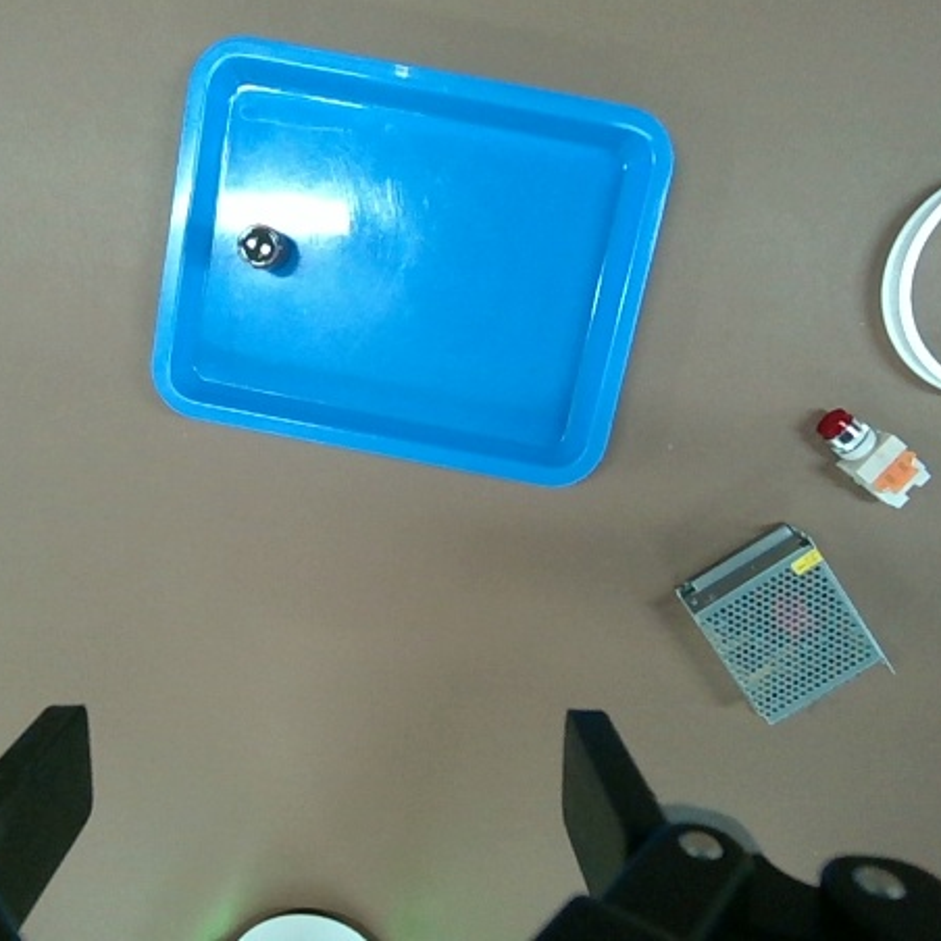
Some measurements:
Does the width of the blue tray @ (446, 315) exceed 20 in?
No.
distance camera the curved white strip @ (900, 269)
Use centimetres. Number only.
55.9
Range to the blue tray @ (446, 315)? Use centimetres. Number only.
59.6
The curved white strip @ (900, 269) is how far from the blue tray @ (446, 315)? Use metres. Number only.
0.318
